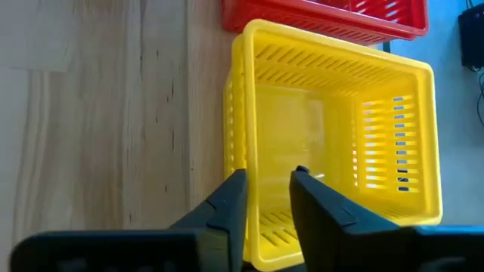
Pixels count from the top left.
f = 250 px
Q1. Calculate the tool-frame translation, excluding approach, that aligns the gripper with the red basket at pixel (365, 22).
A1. 9.1 centimeters right and 7.4 centimeters up

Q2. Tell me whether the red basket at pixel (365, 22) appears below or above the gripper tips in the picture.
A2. above

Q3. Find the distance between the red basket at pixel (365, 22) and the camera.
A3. 20.8 centimeters

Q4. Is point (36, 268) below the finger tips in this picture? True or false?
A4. true

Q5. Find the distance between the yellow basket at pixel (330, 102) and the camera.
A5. 24.7 centimeters

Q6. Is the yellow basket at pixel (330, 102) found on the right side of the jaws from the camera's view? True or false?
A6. true

